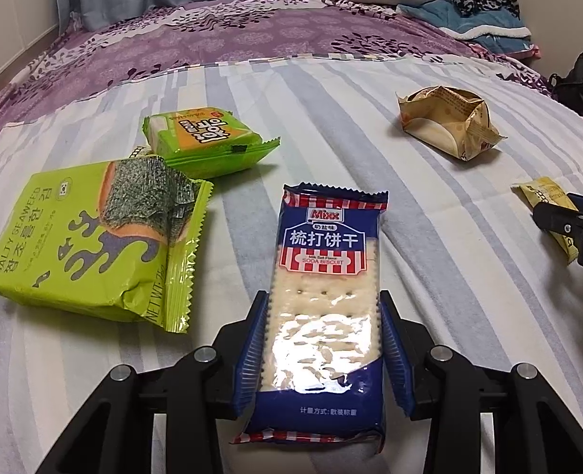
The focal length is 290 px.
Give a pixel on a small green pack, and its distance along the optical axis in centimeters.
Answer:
(205, 142), 15.4 centimeters

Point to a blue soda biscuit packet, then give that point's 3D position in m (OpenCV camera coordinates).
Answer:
(324, 247), at (0.014, 0.004, 0.125)

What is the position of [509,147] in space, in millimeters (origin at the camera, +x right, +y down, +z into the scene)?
(205, -84, 212)

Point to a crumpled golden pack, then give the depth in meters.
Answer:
(448, 123), 0.185 meters

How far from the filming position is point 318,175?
0.599ft

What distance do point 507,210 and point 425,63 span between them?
1.800 feet

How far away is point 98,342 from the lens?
0.116 metres

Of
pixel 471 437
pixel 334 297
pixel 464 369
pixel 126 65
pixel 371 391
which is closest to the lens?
pixel 471 437

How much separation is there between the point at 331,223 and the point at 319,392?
7.3 centimetres

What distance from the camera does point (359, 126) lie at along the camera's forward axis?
0.219m

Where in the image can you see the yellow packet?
(544, 194)

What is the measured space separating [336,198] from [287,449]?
4.55 inches

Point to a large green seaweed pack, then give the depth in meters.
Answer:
[86,247], 0.108 meters

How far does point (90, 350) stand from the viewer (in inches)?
4.45

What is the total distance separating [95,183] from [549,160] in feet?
1.236

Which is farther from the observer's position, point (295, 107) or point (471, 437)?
point (295, 107)

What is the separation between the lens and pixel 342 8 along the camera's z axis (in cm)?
82.3

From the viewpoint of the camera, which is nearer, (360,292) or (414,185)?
(360,292)

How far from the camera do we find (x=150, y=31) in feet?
2.172

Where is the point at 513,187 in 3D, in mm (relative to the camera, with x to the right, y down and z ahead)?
(172, -38, 178)

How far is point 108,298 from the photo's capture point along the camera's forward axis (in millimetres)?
93

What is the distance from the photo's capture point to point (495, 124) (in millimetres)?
240
